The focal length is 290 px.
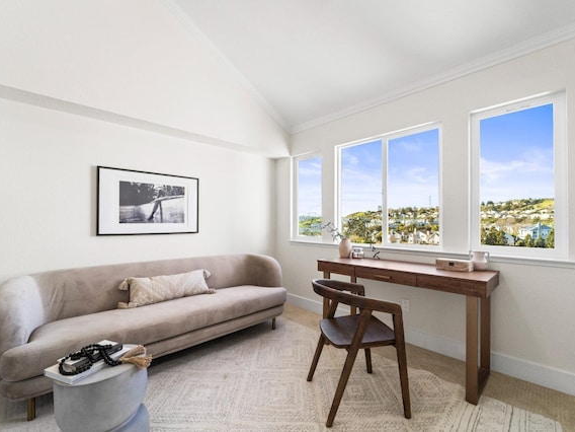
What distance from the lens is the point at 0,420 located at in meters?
1.81

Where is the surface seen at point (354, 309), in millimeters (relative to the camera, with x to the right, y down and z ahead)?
(667, 921, 2803)

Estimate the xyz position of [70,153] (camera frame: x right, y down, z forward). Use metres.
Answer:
(-1.96, -0.56, 2.69)

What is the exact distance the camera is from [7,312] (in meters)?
1.84

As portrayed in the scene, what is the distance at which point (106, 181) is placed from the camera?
2868mm

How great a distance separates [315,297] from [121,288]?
7.36 ft

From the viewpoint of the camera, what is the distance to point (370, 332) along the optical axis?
6.28ft

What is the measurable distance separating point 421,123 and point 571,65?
3.56 ft

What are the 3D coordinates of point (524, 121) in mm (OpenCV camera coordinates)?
(1931, -769, 2259)

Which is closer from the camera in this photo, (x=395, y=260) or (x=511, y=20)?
(x=511, y=20)

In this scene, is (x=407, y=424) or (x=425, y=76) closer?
(x=407, y=424)

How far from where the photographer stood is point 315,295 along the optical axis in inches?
151

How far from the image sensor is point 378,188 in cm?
329

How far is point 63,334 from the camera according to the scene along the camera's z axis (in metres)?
2.00

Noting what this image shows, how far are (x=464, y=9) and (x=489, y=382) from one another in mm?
2797

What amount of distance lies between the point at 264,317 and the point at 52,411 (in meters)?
1.72

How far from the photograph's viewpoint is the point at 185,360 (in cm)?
255

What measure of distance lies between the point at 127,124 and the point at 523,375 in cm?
411

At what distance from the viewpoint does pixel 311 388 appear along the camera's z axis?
81.6 inches

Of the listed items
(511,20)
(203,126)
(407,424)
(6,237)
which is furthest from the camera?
(203,126)

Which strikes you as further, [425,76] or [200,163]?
[200,163]

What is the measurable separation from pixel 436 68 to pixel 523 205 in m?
1.41

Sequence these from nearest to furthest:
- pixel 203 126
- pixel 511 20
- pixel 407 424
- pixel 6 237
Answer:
pixel 407 424 → pixel 511 20 → pixel 6 237 → pixel 203 126
